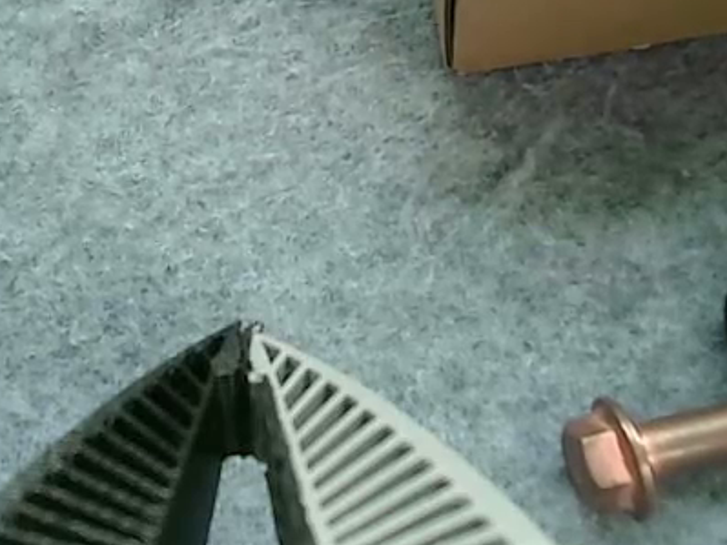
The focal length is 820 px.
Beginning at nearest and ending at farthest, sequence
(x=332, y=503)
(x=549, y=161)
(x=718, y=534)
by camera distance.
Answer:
(x=332, y=503), (x=718, y=534), (x=549, y=161)

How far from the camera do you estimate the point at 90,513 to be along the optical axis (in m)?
0.090

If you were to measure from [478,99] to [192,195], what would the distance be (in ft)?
0.212

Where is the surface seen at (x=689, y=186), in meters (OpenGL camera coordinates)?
(0.063, 0.017, -0.166)

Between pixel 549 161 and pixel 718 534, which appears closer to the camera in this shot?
pixel 718 534

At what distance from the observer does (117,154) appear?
0.181 m

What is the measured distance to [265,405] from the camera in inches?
4.54

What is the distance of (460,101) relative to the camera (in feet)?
0.576

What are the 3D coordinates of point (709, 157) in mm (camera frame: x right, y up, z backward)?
(67, 23, -167)

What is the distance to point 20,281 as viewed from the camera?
0.175 meters

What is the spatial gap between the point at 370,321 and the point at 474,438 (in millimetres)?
29

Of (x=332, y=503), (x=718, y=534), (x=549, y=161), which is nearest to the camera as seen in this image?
(x=332, y=503)

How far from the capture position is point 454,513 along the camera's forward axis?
9.1 centimetres

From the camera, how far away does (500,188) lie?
16.9 cm

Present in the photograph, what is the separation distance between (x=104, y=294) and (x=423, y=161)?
0.073 m

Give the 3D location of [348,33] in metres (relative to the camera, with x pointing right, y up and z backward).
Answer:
(-0.003, 0.054, -0.183)

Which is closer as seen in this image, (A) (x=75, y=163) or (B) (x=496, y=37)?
(B) (x=496, y=37)

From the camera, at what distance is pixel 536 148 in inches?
6.72

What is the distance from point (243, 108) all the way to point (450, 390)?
0.076 m

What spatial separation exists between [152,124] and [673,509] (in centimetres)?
13.0

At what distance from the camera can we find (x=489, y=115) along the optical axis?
17.4cm

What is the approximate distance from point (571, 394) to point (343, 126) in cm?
7.1

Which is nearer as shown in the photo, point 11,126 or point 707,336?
point 707,336
